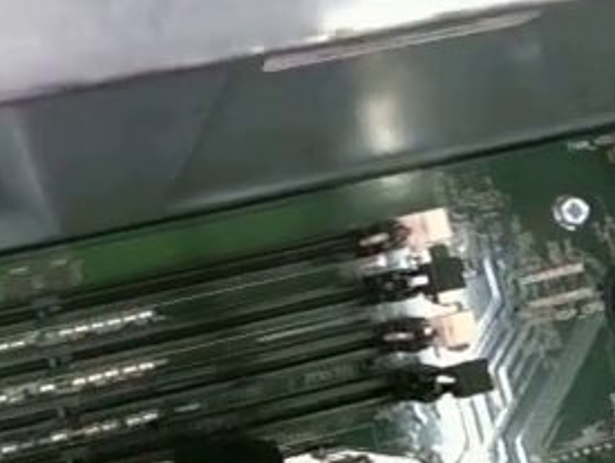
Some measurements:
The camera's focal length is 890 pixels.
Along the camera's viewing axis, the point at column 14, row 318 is 18.1 centimetres out.
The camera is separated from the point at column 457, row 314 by 18.5 centimetres.
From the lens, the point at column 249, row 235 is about 19.4 centimetres away.
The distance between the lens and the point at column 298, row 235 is 19.6 centimetres.
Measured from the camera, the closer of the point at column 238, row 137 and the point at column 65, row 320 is the point at column 238, row 137.
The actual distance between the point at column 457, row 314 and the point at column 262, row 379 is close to 4.2 centimetres.
